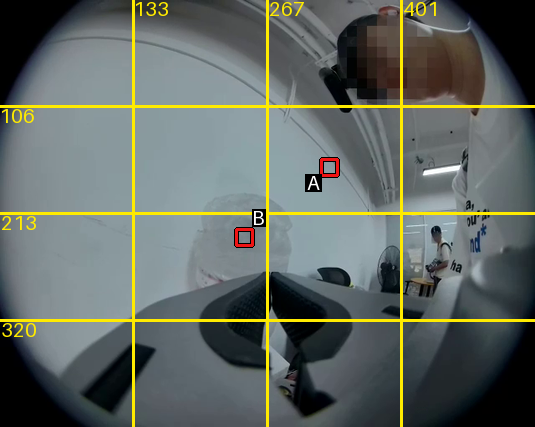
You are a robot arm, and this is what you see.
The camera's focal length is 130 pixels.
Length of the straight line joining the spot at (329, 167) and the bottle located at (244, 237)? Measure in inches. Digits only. 43.9
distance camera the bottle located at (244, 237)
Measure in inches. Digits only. 10.0
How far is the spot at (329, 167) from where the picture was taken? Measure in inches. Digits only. 42.2
